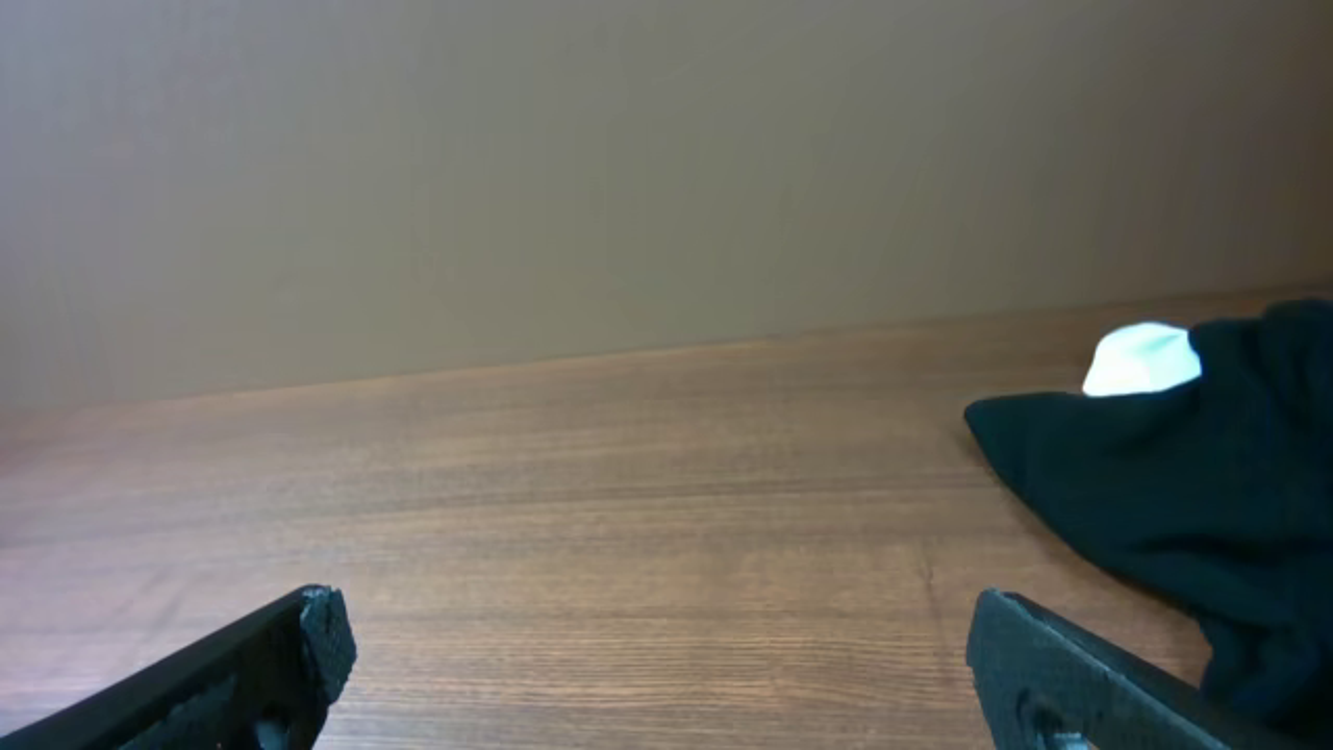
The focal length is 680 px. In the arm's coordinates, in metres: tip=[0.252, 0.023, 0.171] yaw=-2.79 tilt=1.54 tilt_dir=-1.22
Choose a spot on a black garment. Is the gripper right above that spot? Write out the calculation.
Black garment: at (1177, 478)
Where the gripper would land: below the picture
Error right in the picture ≈ 0.246 m
Error up in the picture ≈ 0.223 m
Picture right, in the arm's axes = (cos(yaw), sin(yaw)) = (cos(-2.79), sin(-2.79)) = (-0.939, -0.344)
Picture up, in the arm's axes = (-sin(yaw), cos(yaw)) = (0.344, -0.939)
Move = error right × picture right + error up × picture up = 0.246 × (-0.939, -0.344) + 0.223 × (0.344, -0.939) = (-0.154, -0.294) m
Goal = tip + move = (0.252, 0.023) + (-0.154, -0.294) = (0.098, -0.271) m
Length of the move = √((-0.154)² + (-0.294)²) = 0.332 m
Lined up (within 0.02 m)? 0.332 ≥ 0.02, so no
